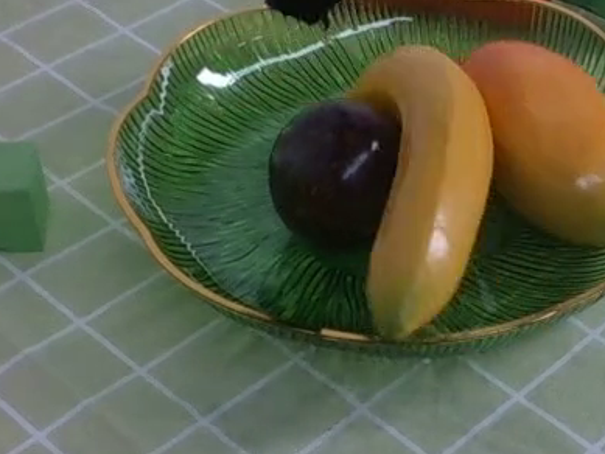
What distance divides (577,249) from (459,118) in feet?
0.23

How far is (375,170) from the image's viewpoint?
0.56 meters

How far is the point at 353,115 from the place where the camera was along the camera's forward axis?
0.57 meters

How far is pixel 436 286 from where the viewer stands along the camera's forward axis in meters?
0.52

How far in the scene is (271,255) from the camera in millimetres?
590

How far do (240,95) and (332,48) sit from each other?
0.05 metres

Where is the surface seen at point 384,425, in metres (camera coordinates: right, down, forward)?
(0.030, 0.074, 0.518)

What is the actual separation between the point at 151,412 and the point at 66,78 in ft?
0.73

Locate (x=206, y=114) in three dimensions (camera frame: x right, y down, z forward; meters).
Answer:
(-0.042, -0.050, 0.643)

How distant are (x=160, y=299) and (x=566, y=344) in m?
0.16

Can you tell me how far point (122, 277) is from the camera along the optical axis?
0.59 meters

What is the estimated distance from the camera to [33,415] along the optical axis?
531 mm

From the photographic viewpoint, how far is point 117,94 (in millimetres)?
685

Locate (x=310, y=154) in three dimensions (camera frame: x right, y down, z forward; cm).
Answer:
(0.3, -2.9, 56.7)

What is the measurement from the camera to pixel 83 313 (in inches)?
22.47

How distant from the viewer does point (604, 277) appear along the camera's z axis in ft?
1.81
